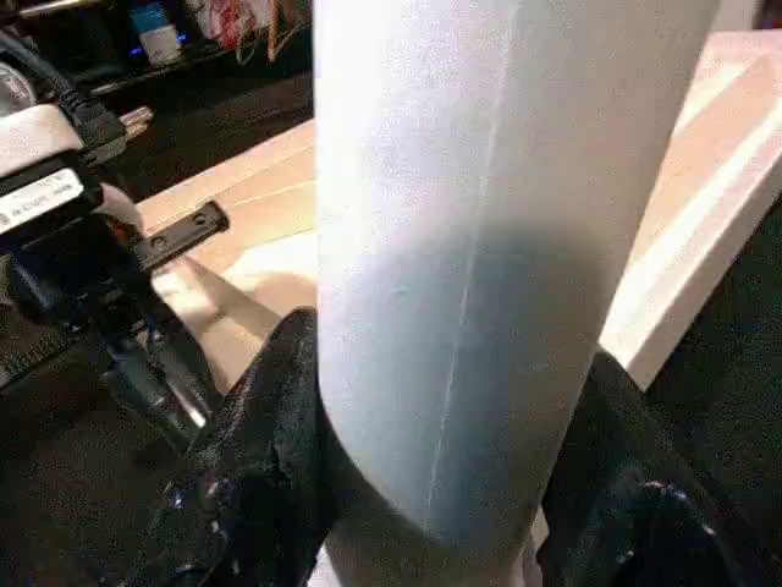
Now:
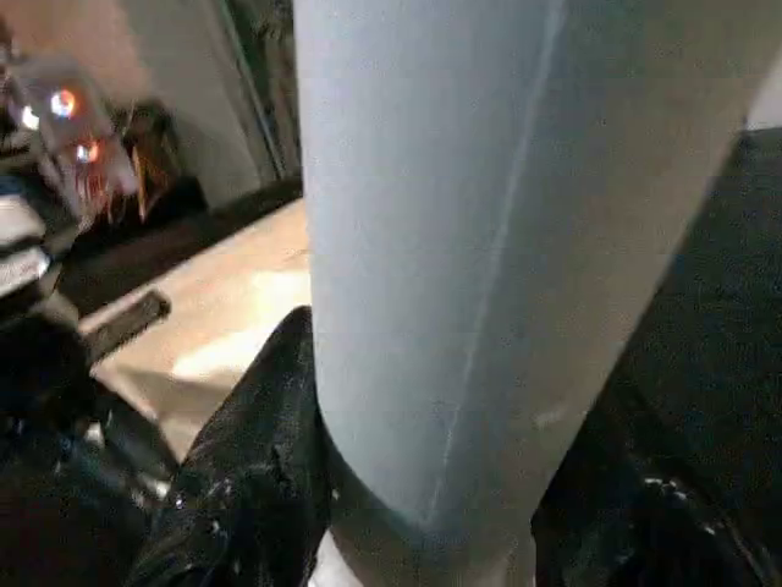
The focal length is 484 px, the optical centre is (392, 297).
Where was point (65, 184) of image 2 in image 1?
[202, 12]
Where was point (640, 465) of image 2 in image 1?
on the gripper
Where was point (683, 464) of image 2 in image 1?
on the gripper
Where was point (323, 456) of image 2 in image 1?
on the gripper
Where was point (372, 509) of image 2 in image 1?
on the gripper
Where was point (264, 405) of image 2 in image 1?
on the gripper
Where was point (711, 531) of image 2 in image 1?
on the gripper
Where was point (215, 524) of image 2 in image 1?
on the gripper
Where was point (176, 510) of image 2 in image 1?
on the gripper
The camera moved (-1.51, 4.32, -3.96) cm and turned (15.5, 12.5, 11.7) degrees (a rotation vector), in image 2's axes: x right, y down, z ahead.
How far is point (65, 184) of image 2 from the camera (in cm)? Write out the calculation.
Match in image 1: (202, 12)
Lens distortion: small
With the camera's turn undone = (202, 12) rotated by (-15.5, -12.5, -11.7) degrees = (52, 197)
Disparity in x = 52 − 65 = -13 px
Pixels from centre = 52 − 392 = -340 px
Depth = (focal length × move right − pixels from centre × move ahead) / disparity = (484 × (-1.51) − (-340) × (-3.96)) / (-13) = (-730.84 − 1346.4) / (-13) = -2077.24 / (-13) = 159.8 cm
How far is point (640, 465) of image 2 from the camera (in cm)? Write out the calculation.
Match in image 1: it moves with the camera, so can't triangulate
Depth by eye ≈ 6.4 cm
